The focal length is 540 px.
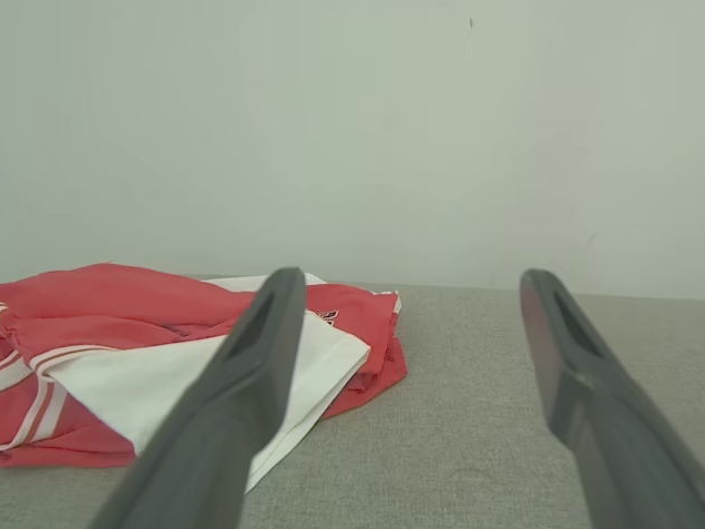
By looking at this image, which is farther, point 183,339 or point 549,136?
point 549,136

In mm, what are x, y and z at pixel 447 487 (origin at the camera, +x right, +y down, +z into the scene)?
(50, 117, 278)

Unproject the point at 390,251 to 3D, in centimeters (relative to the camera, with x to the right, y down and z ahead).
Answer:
(5.0, -1.8, 68.8)

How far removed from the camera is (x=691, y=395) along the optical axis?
13.63 inches

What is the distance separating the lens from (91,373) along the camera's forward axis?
0.27 metres

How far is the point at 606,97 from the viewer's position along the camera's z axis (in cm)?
60.4

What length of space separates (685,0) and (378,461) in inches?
23.61

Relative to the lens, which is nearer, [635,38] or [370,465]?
[370,465]

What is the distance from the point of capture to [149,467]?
0.07 metres

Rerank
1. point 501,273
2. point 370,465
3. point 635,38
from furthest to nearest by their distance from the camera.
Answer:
point 501,273 > point 635,38 > point 370,465

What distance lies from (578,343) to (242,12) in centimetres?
61.4

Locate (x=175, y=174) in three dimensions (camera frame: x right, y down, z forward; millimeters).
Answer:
(-215, -111, 674)

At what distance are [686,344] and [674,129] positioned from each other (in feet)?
1.05

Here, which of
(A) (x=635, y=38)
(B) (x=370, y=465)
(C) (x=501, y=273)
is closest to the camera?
(B) (x=370, y=465)

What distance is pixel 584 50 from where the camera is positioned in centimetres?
58.9

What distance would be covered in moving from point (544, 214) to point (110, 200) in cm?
54.4

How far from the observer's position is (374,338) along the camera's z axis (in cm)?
35.7

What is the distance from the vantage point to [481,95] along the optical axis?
61.4cm

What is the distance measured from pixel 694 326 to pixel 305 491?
0.37m

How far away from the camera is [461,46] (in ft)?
1.96

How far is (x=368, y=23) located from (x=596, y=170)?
12.63 inches

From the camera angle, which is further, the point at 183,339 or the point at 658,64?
the point at 658,64

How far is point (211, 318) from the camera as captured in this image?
35.9 cm
